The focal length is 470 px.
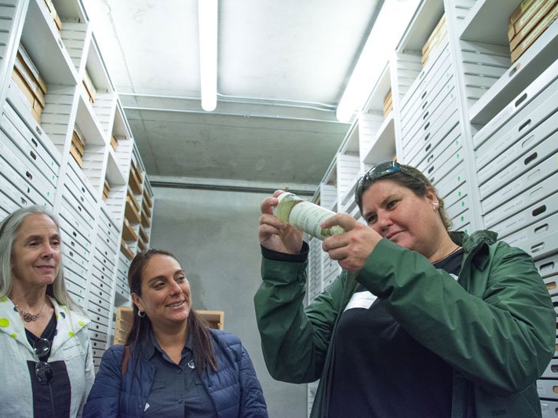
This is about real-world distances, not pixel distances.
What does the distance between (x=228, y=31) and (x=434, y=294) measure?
3.63 metres

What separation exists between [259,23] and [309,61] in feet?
2.11

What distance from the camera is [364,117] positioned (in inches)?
166

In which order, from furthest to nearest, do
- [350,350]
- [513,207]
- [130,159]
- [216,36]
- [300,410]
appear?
[300,410], [130,159], [216,36], [513,207], [350,350]

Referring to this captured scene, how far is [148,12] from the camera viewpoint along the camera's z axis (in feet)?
12.4

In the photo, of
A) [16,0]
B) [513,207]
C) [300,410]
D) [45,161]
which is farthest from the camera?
[300,410]

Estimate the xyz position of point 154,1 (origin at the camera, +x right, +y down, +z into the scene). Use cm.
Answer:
(-97, -162, 369)

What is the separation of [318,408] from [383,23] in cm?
285

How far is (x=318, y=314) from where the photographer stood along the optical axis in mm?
1278

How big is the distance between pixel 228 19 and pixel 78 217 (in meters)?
1.95

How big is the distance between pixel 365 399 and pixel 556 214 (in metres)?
1.00

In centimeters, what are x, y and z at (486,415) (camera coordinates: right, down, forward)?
(37, 37, 84)

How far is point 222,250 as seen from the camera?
21.3 feet

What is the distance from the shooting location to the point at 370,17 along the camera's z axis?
12.3ft

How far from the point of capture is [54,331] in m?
2.00

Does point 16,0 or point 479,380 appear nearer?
point 479,380

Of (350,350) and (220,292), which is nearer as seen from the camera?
(350,350)

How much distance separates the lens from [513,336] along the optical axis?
80 cm

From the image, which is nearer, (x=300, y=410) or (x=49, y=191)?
(x=49, y=191)

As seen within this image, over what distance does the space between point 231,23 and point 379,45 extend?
1251mm

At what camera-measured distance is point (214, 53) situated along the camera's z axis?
365 cm

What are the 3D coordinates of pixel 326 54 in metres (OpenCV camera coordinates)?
(0.43, -1.38, 4.19)

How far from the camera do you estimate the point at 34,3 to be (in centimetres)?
256
